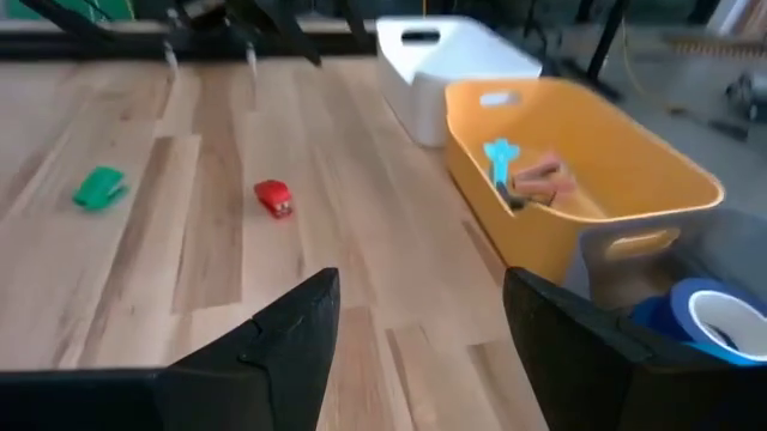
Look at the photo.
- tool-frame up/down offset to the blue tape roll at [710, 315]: down: 7.6cm
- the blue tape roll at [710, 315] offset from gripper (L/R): right: 17.2cm
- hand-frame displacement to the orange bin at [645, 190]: right: 19.3cm, down: 3.5cm, forward: 20.2cm
